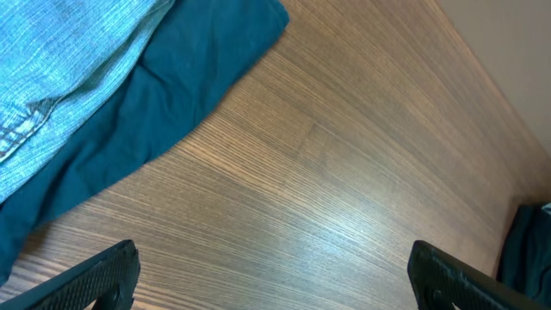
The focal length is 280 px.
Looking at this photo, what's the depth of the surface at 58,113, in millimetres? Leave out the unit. 185
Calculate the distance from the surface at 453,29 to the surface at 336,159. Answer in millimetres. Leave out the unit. 317
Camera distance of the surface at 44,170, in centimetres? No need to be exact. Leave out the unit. 19
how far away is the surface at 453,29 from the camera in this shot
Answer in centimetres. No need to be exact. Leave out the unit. 45
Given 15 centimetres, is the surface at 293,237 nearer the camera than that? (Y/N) N
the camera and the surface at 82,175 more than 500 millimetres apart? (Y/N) N
